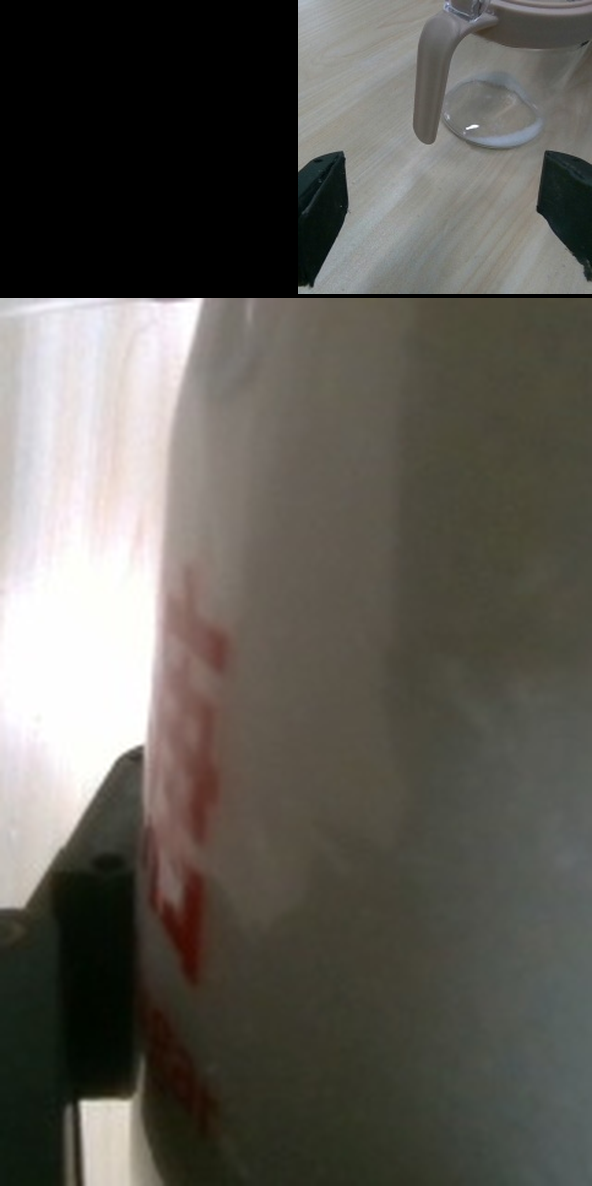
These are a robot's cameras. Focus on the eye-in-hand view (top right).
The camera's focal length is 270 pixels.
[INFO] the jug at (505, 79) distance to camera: 234 mm.
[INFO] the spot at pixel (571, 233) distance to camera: 83 mm.
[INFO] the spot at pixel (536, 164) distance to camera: 180 mm.
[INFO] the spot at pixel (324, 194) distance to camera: 74 mm.
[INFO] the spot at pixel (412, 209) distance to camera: 151 mm.
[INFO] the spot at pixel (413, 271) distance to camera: 131 mm.
